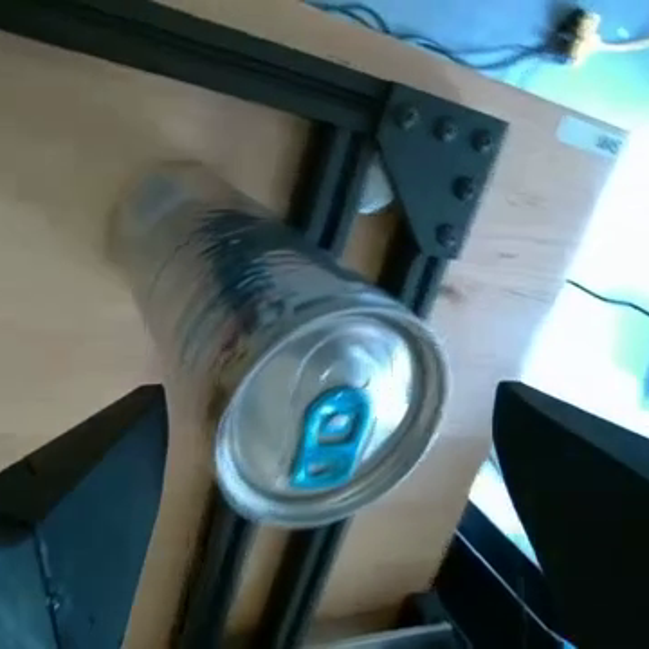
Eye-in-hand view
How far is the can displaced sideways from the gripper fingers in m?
0.005 meters left
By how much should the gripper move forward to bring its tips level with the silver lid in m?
0.006 meters
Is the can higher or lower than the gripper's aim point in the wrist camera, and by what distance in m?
0.009 meters up
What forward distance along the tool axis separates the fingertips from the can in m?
0.007 meters
